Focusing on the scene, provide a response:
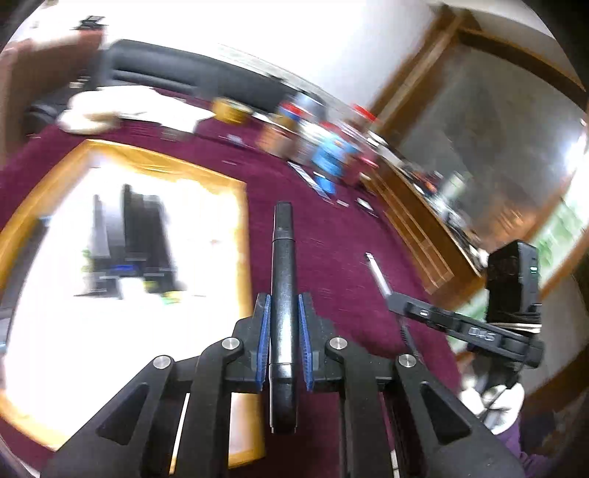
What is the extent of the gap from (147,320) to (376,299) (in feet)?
1.16

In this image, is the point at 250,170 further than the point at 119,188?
Yes

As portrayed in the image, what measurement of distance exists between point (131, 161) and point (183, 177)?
0.261 ft

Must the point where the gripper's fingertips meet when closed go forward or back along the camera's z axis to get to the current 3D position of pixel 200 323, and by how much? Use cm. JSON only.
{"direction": "forward", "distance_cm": 5.8}

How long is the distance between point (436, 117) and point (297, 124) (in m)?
1.20

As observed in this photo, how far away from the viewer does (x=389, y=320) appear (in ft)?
1.15

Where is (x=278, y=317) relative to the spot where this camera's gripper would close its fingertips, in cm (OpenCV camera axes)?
(-0.2, 0.4, -1.8)

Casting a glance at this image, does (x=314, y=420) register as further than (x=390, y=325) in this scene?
No

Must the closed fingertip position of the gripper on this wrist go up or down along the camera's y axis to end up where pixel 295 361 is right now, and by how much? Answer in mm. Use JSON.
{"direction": "down", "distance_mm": 23}

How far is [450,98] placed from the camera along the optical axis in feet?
3.06

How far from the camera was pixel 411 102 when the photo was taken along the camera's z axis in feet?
3.79

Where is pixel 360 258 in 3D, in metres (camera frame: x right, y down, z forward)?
(0.153, 0.032, 0.436)

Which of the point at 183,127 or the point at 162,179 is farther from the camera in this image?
the point at 183,127

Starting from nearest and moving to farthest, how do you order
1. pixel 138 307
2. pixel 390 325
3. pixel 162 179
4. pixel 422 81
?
1. pixel 138 307
2. pixel 162 179
3. pixel 390 325
4. pixel 422 81

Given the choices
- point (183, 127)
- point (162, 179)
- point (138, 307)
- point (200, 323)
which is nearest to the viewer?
point (138, 307)

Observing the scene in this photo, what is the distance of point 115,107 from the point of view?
1.085 feet

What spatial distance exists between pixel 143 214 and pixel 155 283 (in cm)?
8.8

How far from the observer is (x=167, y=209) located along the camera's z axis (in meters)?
0.25

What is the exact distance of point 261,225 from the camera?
341 millimetres

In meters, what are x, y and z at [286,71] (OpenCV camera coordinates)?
(0.027, -1.323, 1.400)

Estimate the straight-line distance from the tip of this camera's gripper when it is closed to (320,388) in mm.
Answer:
67

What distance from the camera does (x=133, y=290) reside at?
16.9 centimetres

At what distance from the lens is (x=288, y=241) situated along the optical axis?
145 millimetres

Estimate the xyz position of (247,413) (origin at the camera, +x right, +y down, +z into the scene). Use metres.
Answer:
(-0.030, 0.146, 0.152)

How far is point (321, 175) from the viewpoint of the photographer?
2.051 feet

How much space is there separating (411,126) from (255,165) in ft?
4.54

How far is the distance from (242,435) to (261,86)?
5.633 ft
